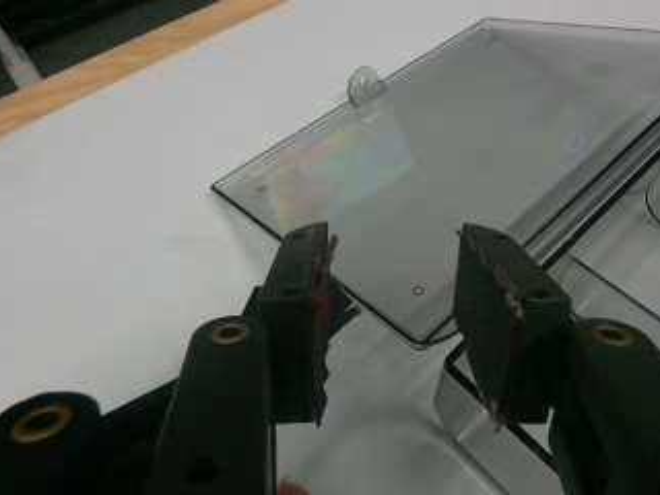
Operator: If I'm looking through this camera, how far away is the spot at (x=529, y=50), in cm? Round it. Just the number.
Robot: 24
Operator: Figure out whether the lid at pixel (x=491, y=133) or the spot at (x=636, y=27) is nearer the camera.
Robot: lid at pixel (x=491, y=133)
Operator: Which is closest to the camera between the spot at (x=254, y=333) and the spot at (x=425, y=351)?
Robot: spot at (x=254, y=333)
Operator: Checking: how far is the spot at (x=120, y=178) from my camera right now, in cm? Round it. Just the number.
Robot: 21
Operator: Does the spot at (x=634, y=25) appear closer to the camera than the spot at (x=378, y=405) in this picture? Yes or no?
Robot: No.
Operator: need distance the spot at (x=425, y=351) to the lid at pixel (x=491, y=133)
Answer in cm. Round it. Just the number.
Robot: 11
